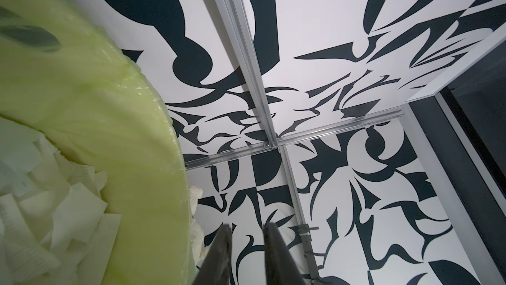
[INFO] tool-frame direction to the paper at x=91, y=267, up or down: down
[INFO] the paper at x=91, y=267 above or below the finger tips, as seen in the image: below
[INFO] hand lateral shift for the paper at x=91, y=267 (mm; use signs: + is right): -161
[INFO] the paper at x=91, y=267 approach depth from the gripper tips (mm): 50
